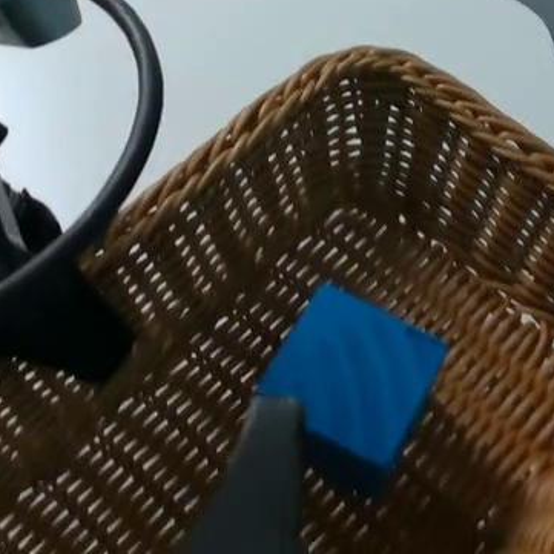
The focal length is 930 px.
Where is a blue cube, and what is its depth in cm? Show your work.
Pixel: (359, 369)
Edge pixels: (276, 356), (414, 425)
Size in pixels = sqrt((414 - 276)^2 + (425 - 356)^2) = 154 px
Physical size: about 4.9 cm
Depth = focal length * physical size / size in pixels = 930 * 4.9 / 154 = 29.6 cm
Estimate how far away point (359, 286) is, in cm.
45.0
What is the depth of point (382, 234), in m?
0.46
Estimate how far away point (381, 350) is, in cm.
31.1
